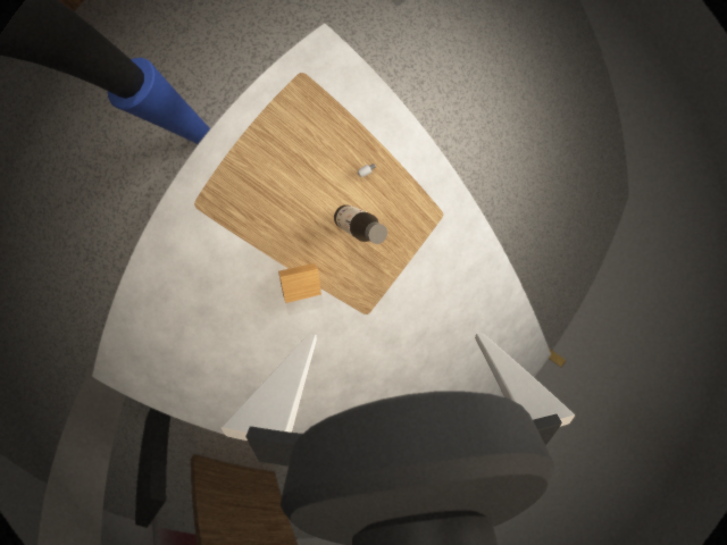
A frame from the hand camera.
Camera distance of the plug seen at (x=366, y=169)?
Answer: 18.1 inches
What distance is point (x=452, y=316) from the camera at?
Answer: 28.9 inches
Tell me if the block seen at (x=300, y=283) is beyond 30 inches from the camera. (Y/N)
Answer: N
